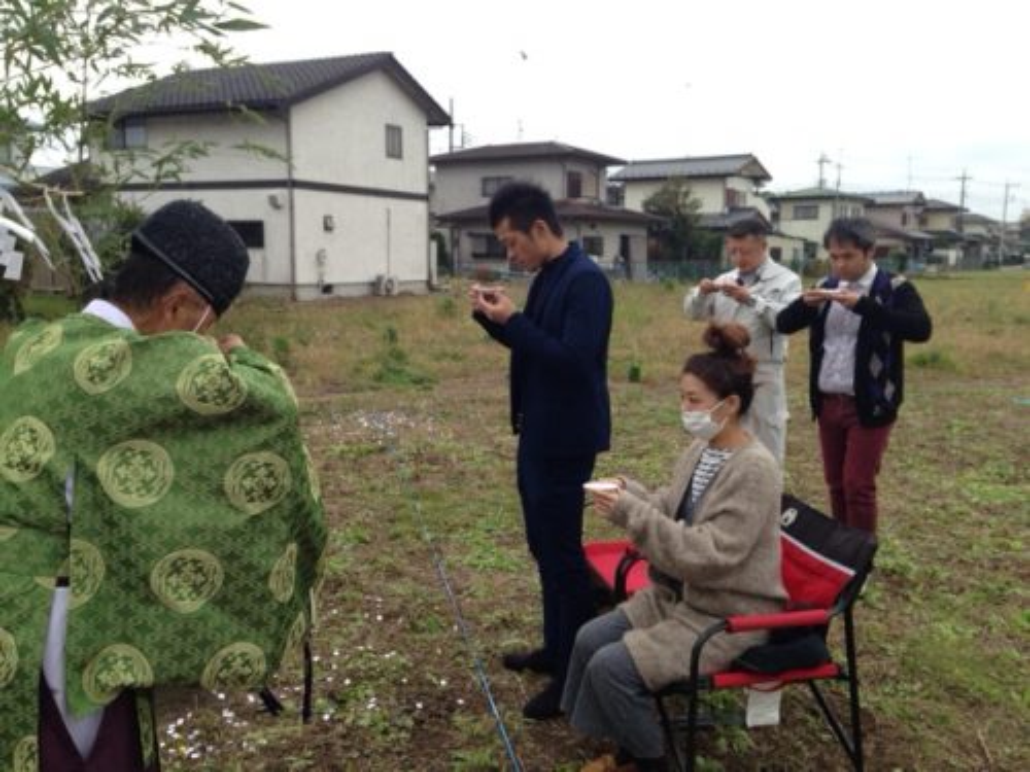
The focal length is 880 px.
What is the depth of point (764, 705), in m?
3.027
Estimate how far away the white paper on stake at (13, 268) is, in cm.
245.9
